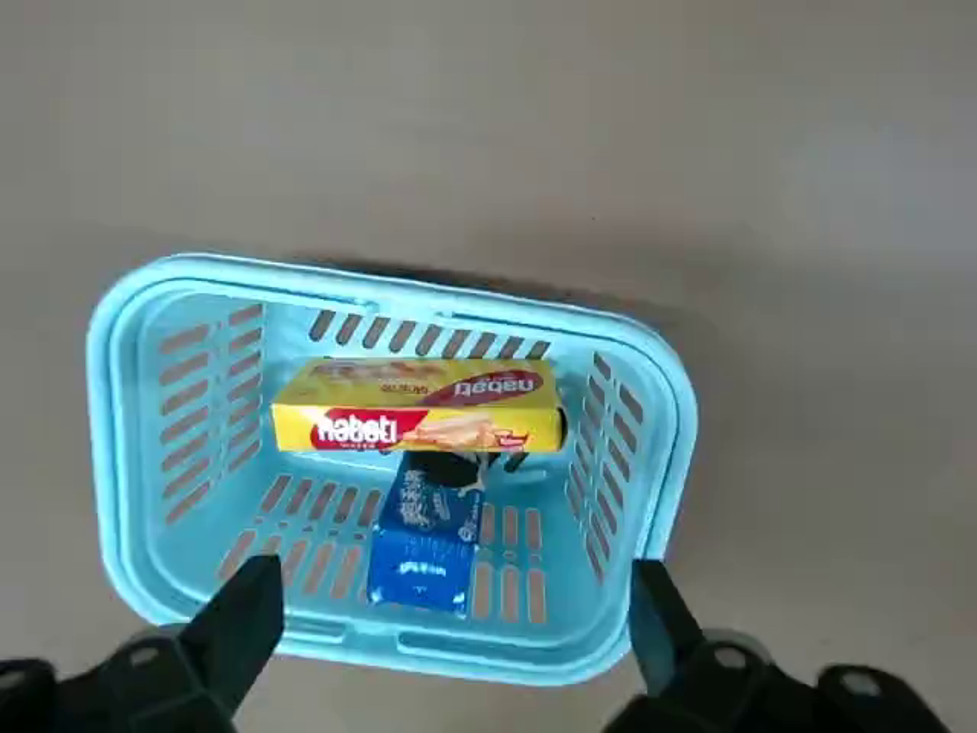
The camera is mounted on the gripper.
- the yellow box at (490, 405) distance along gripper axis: 25.3 cm
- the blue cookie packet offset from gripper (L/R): 3.3 cm left
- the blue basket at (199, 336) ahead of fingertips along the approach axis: 22.5 cm
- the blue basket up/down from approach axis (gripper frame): 4.7 cm up
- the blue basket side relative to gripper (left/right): left
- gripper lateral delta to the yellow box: 0.4 cm right
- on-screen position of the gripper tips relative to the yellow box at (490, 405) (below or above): below
